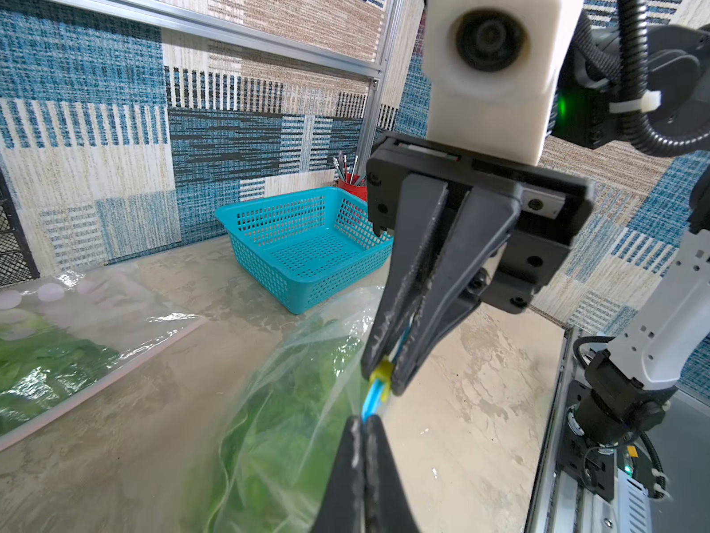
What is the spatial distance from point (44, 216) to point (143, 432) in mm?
371

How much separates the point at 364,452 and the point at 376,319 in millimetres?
44

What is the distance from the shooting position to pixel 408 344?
108 mm

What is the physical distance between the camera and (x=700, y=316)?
0.320 metres

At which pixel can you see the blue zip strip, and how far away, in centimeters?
(372, 399), 10.4 centimeters

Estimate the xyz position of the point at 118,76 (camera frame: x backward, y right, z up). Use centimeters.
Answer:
(-45.7, -35.8, 27.1)

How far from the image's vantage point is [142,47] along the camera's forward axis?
1.506 ft

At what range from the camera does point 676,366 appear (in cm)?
35.9

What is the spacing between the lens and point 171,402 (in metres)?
0.380

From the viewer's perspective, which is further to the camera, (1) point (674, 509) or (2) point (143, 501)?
(1) point (674, 509)

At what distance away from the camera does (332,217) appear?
796 mm

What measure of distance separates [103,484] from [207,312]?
0.768ft

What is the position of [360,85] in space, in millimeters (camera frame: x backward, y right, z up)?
(-811, 18, 466)

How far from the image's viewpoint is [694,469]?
18.22 inches

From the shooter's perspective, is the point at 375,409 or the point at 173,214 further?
the point at 173,214

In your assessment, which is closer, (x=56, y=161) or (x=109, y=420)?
(x=109, y=420)

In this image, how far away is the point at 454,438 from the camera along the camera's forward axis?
1.394 feet

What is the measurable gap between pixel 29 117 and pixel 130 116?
0.116 m
